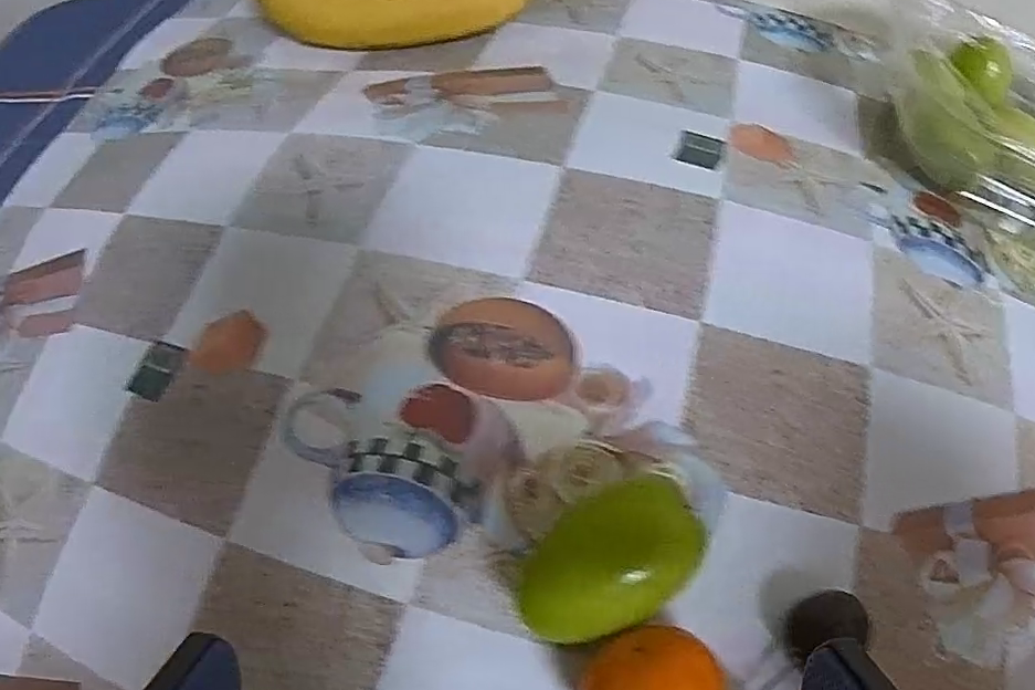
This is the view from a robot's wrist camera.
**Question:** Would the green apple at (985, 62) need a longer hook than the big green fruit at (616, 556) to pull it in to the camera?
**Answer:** Yes

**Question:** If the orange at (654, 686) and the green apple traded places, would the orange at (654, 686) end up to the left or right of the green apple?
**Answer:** Right

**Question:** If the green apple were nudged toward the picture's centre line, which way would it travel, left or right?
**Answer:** Left

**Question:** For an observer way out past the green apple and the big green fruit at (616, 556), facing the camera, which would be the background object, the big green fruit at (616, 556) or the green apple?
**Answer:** The big green fruit

